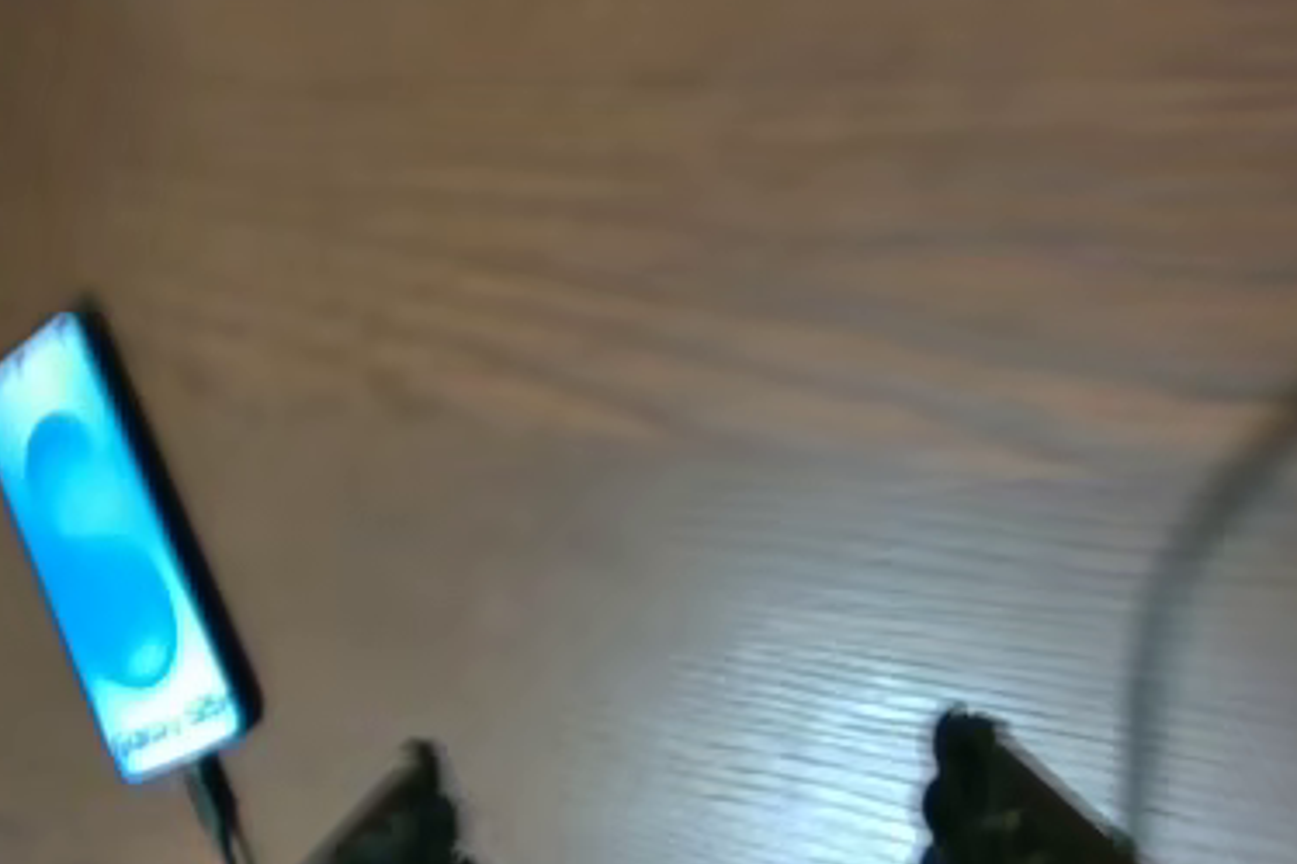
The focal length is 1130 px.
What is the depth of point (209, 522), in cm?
38.0
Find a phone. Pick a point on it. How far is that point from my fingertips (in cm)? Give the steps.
Where the fingertips would meet: pixel (655, 846), depth ≈ 9.5 cm
Phone: pixel (81, 470), depth ≈ 39.0 cm
Ahead = object depth - fingertip depth = 39.0 - 9.5 = 29.5 cm
Right of the fingertips ≈ -20.1 cm
Down from the fingertips ≈ -2.2 cm
Total distance = √(ahead² + right² + down²) = √(29.5² + (-20.1)² + (-2.2)²) = 35.8 cm
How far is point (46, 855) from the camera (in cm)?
44.6
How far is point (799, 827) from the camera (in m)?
0.300
